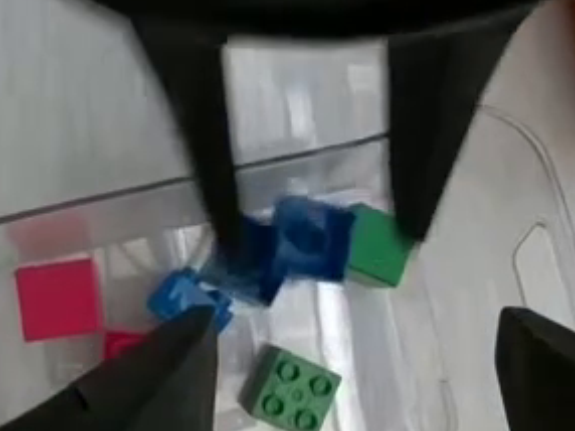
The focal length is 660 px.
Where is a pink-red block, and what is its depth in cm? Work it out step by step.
Pixel: (57, 299)
Endpoints: (18, 303), (102, 294)
Span in the image = √((102 - 18)² + (303 - 294)²) = 84 px
Real span ≈ 3.2 cm
Depth = focal length × real span / span in the image = 660 × 3.2 / 84 = 25.1 cm
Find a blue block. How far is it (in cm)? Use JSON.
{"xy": [296, 246], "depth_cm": 29.2}
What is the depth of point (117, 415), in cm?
6.9
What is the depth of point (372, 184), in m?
0.33
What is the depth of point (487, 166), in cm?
35.1
